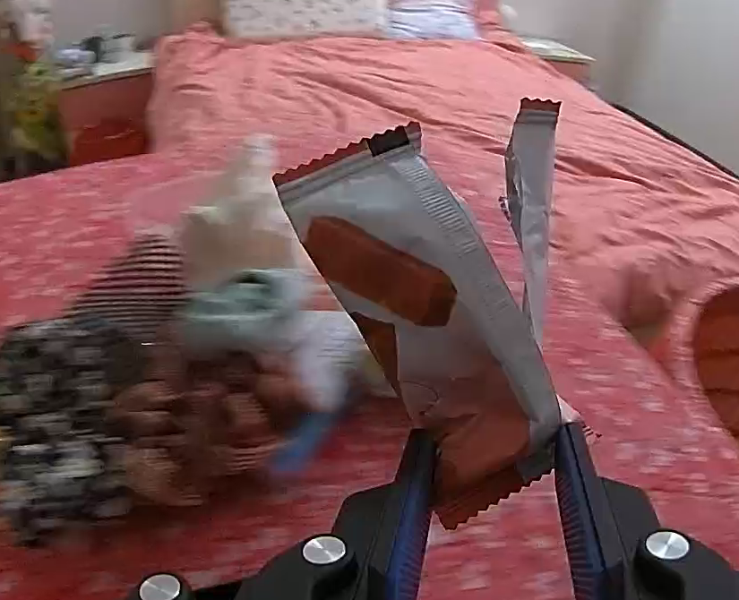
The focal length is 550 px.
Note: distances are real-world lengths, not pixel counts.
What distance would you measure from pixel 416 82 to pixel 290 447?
162.4cm

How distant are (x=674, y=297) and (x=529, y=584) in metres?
0.774

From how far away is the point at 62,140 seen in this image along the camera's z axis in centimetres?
197.3

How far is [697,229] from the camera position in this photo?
0.947 m

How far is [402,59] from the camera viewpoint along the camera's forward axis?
1.841 metres

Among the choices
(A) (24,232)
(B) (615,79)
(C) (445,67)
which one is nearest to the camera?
(A) (24,232)

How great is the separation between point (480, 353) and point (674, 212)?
1088mm

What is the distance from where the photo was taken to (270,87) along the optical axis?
1.515 m

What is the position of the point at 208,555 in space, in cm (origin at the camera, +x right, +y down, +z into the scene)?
(-6.9, 9.9, 19.8)

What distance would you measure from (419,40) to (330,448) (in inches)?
84.79

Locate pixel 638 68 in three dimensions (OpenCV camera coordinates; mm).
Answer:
(1560, -1435, 2858)

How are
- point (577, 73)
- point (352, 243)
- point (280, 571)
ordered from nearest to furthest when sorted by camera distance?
point (280, 571) → point (352, 243) → point (577, 73)

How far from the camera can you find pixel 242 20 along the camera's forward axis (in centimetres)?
190.6

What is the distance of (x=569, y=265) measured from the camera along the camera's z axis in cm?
81.7

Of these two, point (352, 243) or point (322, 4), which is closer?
point (352, 243)

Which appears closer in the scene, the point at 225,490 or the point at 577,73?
the point at 225,490

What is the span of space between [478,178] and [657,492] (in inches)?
36.36

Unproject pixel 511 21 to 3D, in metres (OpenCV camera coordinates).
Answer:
(0.667, -1.445, 2.526)

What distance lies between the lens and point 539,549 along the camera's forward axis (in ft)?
0.662

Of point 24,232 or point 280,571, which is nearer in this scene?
point 280,571

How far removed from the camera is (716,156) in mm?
2447

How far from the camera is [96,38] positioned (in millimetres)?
1920

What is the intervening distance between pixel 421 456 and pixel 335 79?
1654 mm
